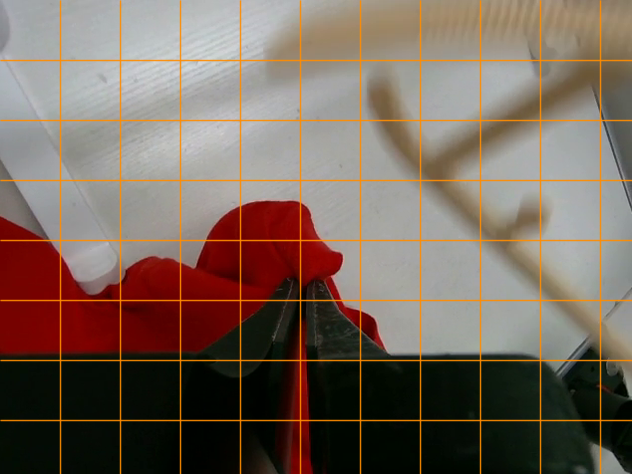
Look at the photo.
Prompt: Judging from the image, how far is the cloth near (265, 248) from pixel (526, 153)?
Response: approx. 40.2 cm

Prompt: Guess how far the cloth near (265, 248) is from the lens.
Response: approx. 15.6 cm

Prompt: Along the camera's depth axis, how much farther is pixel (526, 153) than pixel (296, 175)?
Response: approx. 11.6 cm

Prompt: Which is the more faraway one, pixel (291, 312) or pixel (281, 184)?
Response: pixel (281, 184)

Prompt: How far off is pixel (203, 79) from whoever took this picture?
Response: approx. 29.6 cm

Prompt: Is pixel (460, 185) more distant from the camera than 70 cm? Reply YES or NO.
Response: NO

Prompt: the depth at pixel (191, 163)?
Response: approx. 29.4 cm

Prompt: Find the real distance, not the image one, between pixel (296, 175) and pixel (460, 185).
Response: approx. 18.2 cm

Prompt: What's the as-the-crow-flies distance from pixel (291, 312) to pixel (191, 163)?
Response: approx. 21.7 cm

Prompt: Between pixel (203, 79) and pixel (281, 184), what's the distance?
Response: approx. 9.9 cm

